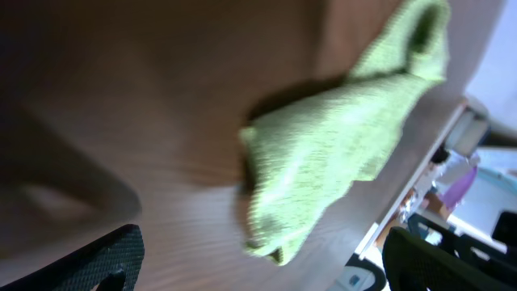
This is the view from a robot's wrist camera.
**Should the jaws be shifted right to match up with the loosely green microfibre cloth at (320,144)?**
Yes.

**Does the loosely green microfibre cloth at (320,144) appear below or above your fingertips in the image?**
Above.

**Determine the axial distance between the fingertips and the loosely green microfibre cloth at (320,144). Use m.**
0.061 meters.

